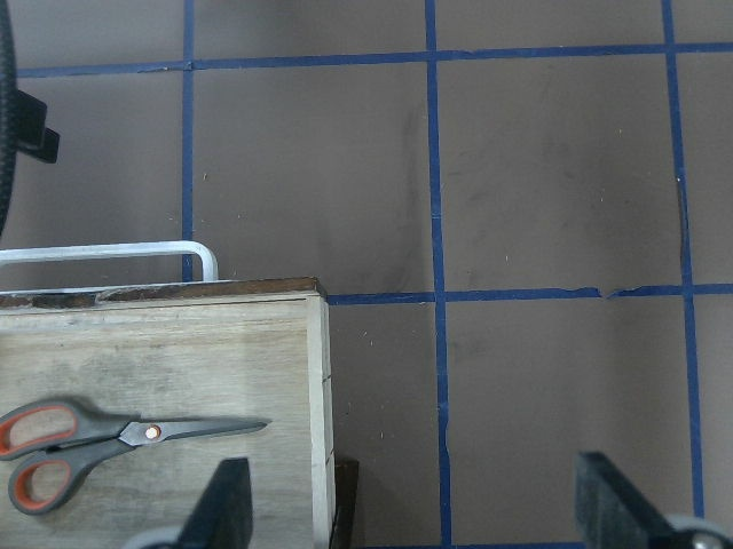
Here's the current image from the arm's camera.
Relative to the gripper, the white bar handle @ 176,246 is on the left.
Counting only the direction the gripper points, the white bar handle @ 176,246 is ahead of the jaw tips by 21.5 centimeters.
